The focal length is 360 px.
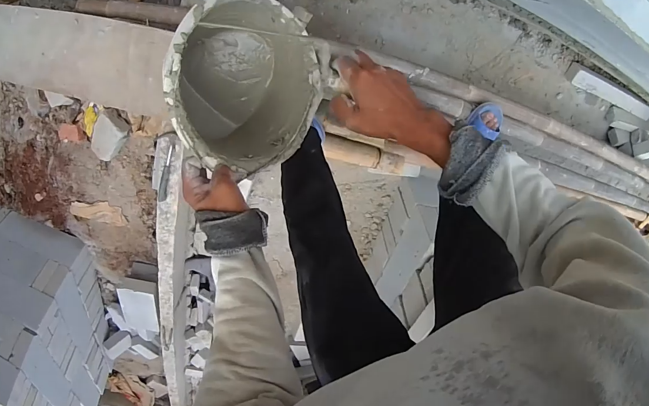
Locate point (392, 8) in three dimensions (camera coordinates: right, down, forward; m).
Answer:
(0.215, -0.633, 1.042)

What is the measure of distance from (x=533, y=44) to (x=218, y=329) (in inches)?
52.19

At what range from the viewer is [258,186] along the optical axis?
1472 millimetres

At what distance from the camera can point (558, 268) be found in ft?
0.90

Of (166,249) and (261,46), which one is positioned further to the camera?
(166,249)

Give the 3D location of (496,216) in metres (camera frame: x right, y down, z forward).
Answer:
(0.185, 0.016, 0.362)

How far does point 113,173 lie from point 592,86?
6.861 feet

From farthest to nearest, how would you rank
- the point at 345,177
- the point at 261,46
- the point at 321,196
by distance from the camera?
the point at 345,177 > the point at 321,196 > the point at 261,46

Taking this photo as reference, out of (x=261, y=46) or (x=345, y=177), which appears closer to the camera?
(x=261, y=46)

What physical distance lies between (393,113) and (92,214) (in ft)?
5.63

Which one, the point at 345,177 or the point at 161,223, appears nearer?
the point at 161,223

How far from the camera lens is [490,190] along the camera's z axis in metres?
0.36

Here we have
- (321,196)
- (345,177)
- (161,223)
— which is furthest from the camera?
(345,177)

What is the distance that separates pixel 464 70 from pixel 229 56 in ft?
3.19

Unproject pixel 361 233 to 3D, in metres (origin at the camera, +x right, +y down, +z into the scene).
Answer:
(0.174, 0.141, 1.688)

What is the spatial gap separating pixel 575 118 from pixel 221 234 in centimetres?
159.3

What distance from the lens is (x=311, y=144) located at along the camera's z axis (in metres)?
0.82

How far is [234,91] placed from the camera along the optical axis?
23.42 inches

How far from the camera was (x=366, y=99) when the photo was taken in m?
0.39

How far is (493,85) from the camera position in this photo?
4.063ft

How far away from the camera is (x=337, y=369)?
0.49 m

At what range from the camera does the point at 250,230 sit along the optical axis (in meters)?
0.44

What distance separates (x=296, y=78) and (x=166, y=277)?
1.26 m
